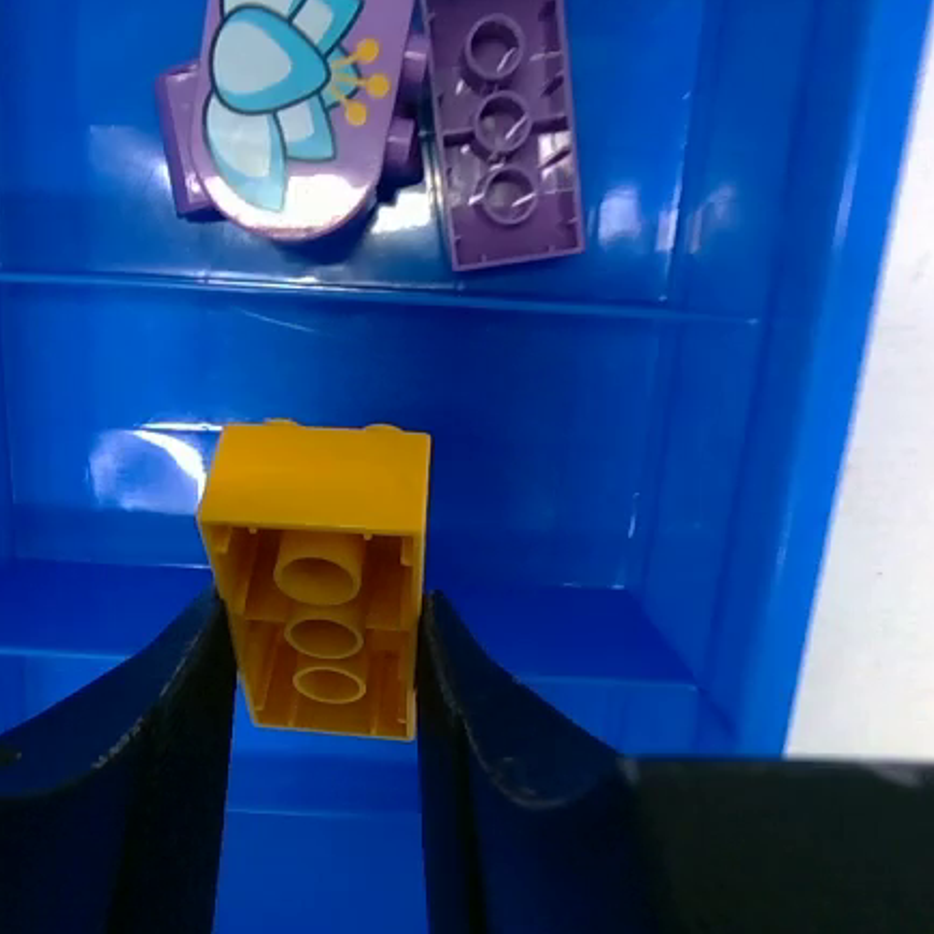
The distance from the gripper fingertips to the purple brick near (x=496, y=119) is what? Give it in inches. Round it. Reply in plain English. Right now, the purple brick near (x=496, y=119) is 5 in from the gripper tips.
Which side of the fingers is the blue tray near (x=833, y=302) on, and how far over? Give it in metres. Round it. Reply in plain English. The side offset from the fingertips to the blue tray near (x=833, y=302) works out to 0.09 m to the right.
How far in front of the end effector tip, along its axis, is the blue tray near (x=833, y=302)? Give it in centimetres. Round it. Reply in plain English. To be level with the blue tray near (x=833, y=302), the gripper must still advance 4 cm.
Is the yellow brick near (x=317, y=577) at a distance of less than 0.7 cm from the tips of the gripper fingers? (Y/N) N
